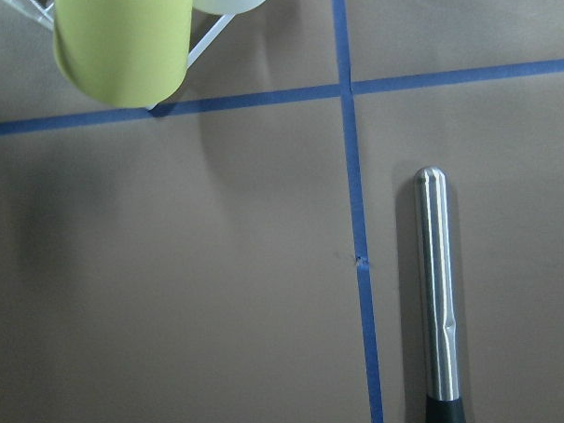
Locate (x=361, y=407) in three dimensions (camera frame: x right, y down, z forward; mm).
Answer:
(64, 157, 346)

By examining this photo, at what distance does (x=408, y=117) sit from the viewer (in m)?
0.337

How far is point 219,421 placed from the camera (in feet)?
1.149

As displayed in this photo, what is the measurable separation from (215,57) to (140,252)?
6.51 inches

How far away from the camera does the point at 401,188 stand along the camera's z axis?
1.113 ft

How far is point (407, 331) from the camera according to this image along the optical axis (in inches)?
13.52

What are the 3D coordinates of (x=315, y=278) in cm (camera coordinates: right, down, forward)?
(2.7, 5.3, 34.4)

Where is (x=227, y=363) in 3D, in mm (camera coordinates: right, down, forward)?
(-44, 123, 348)

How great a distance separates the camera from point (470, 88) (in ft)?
1.098

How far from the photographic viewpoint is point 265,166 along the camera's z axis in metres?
0.342

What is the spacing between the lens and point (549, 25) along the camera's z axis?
1.086 feet

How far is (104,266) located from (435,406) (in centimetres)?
28.1

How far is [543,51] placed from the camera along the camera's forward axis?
332 mm

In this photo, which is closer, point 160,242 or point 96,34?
point 96,34

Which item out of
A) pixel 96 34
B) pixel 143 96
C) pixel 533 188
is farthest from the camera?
pixel 533 188

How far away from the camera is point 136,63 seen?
22.3 centimetres

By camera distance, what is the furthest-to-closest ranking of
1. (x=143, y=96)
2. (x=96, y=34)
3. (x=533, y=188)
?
1. (x=533, y=188)
2. (x=143, y=96)
3. (x=96, y=34)

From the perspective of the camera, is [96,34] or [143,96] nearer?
[96,34]

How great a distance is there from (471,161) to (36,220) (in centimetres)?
34.8

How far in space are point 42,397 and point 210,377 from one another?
14.1 cm

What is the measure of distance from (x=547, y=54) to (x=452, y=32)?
0.244 ft

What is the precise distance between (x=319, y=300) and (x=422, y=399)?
0.114 metres

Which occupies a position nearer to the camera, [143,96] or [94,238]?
[143,96]
